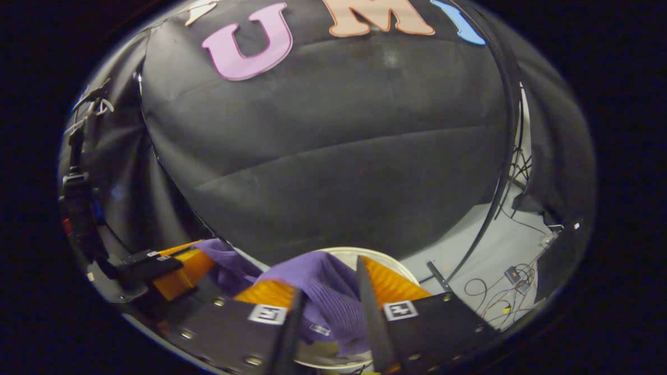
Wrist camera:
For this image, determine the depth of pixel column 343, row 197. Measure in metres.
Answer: 0.556 m
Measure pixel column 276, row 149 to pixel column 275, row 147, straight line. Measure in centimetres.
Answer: 0.6 cm
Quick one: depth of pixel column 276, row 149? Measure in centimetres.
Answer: 47.5 cm
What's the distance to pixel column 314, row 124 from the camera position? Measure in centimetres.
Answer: 44.8 cm
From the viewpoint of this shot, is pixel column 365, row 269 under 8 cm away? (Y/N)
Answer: N
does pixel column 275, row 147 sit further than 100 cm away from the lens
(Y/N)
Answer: N
